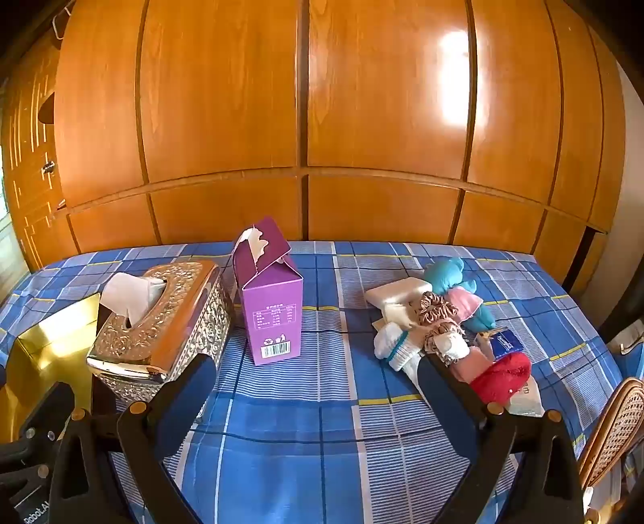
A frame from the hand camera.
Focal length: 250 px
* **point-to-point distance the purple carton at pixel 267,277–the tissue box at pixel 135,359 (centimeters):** 14.1
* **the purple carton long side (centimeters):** 16.1
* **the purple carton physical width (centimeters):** 6.0
